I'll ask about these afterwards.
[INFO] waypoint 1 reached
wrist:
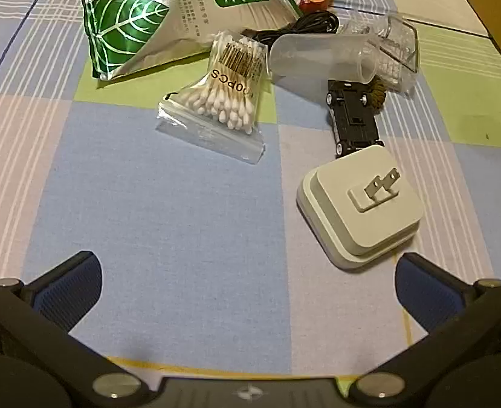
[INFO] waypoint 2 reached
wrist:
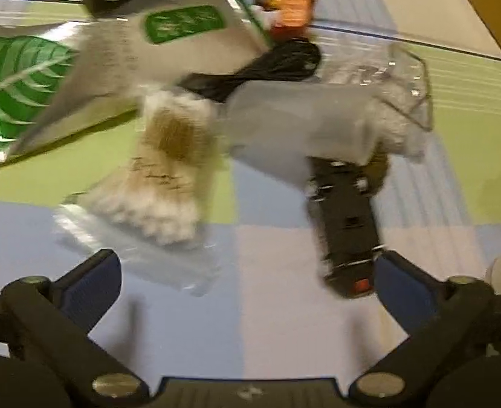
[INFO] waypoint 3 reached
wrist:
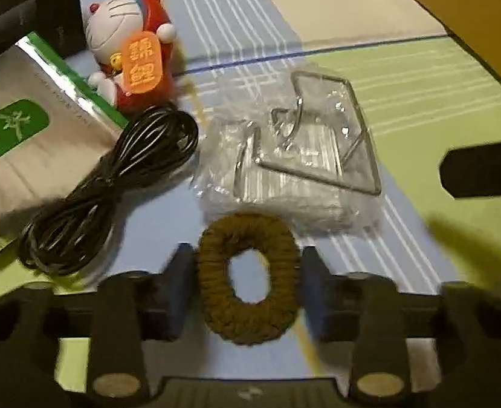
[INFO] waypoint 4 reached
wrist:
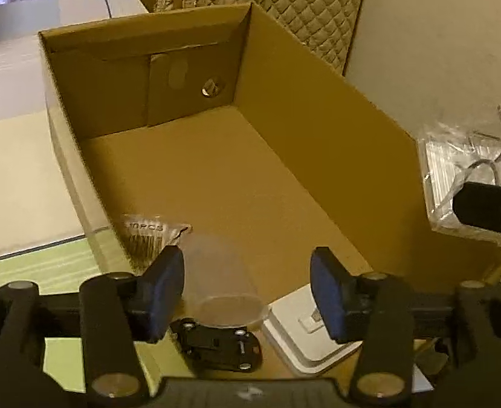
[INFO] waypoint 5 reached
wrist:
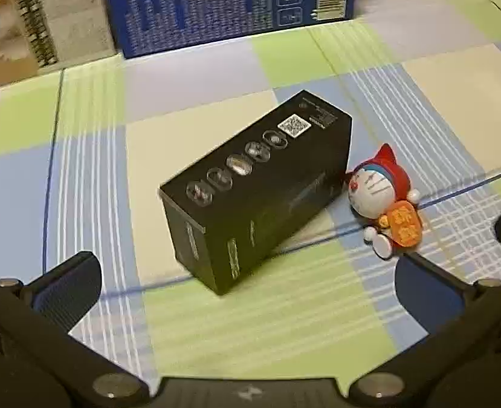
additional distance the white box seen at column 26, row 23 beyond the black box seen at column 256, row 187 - 0.150 m.
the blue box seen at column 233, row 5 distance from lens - 0.457 m.
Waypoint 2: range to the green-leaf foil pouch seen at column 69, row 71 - 0.213 m.
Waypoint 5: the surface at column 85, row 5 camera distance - 0.419 m.
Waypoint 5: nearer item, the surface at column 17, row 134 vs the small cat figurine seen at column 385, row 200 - The small cat figurine seen at column 385, row 200.
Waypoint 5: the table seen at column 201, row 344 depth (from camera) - 0.283 m.
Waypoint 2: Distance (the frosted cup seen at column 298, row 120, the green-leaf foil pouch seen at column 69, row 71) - 0.121 m.
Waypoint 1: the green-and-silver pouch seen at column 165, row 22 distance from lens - 0.314 m.
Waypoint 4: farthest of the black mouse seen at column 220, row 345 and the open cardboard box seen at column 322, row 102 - The open cardboard box.
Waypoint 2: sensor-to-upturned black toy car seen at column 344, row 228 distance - 0.214 m.
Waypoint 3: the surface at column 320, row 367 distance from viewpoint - 0.156 m.
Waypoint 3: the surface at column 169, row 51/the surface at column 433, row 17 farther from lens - The surface at column 433, row 17.
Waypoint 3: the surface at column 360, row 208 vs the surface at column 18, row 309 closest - The surface at column 18, row 309.
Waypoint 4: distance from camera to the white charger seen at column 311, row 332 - 0.308 m.
